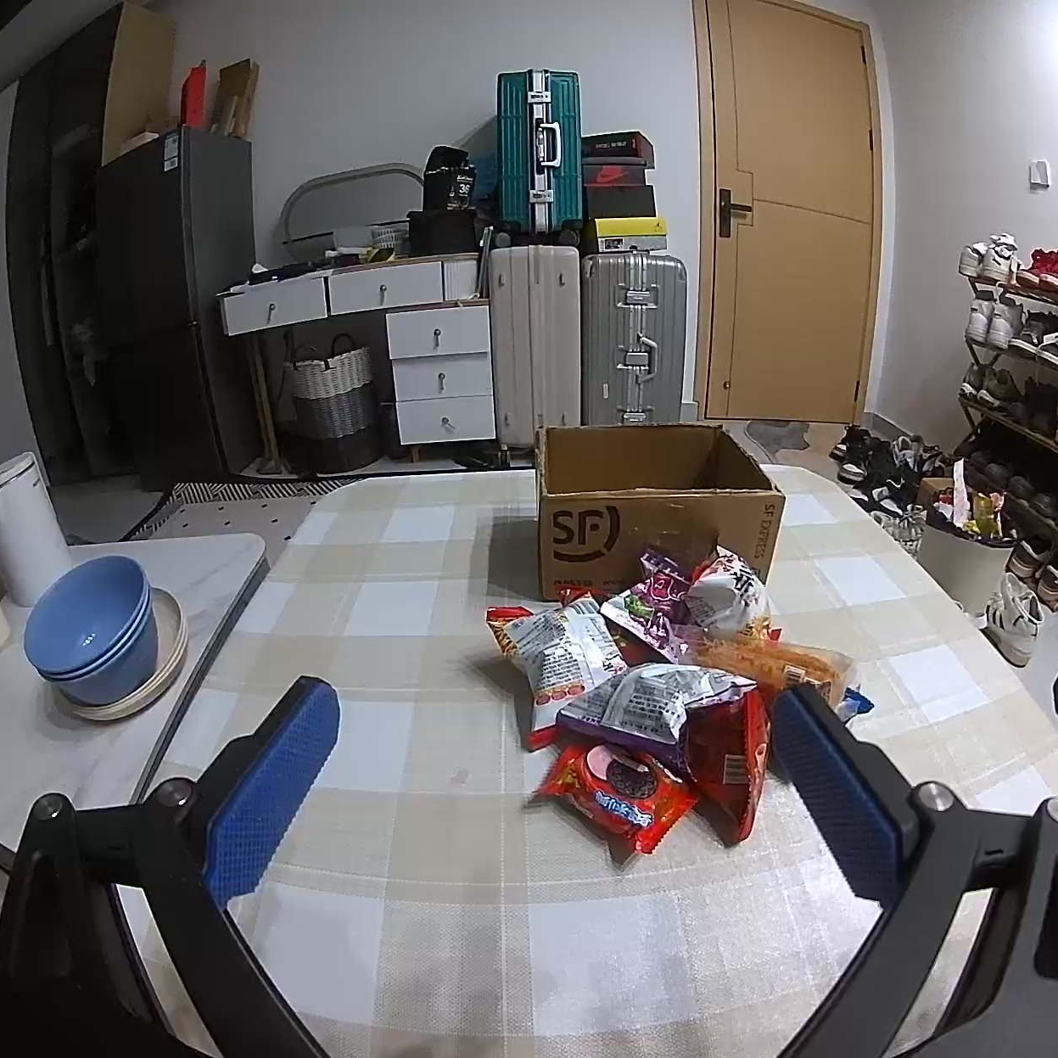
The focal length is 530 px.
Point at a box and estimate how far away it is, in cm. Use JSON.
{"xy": [684, 492], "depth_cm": 42.7}
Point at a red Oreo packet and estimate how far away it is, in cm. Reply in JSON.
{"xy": [622, 791], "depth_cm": 27.5}
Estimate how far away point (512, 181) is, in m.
1.49
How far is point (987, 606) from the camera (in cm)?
94.8
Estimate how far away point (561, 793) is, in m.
0.29
